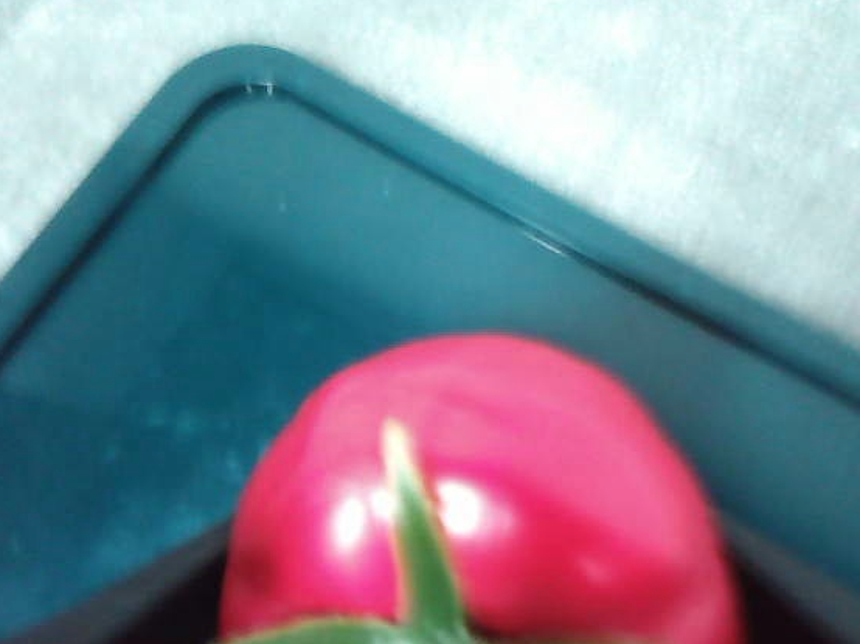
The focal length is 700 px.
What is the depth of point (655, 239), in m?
0.160
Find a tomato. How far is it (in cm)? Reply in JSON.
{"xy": [578, 534], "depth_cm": 7.5}
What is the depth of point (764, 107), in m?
0.169
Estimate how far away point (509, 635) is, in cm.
7.7
